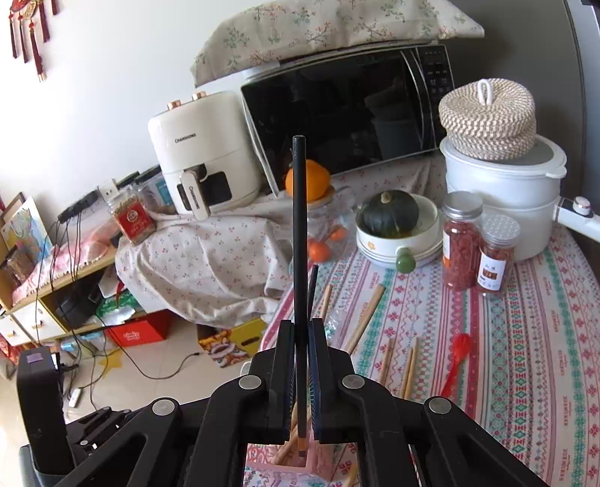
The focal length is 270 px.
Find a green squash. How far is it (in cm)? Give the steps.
Location: (390, 215)
Edges: (360, 214), (419, 214)
Apparent size = 419 - 360 = 59 px
Actual size ≈ 10.4 cm
Depth = focal length * actual size / apparent size = 270 * 10.4 / 59 = 47.6 cm
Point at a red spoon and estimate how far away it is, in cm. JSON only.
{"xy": [461, 344], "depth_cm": 30.8}
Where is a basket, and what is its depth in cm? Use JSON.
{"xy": [494, 126], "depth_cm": 26.2}
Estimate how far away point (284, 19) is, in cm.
36.7
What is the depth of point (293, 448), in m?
0.220
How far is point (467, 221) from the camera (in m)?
0.316
